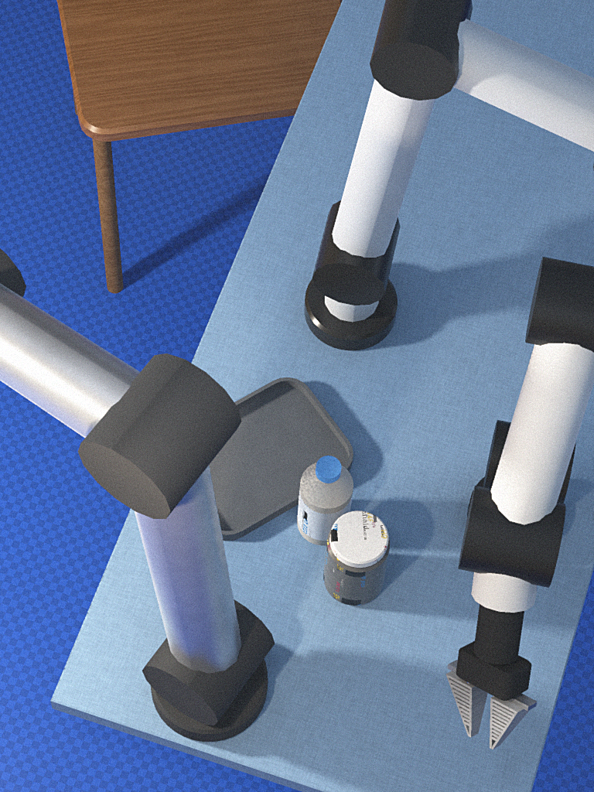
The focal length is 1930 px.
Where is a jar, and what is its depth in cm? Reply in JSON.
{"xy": [356, 558], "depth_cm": 223.8}
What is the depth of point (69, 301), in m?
3.273
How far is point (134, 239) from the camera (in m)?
3.339
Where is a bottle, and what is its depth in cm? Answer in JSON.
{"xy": [323, 498], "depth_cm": 228.3}
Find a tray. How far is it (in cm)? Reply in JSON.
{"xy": [272, 455], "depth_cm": 243.7}
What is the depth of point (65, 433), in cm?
315.0
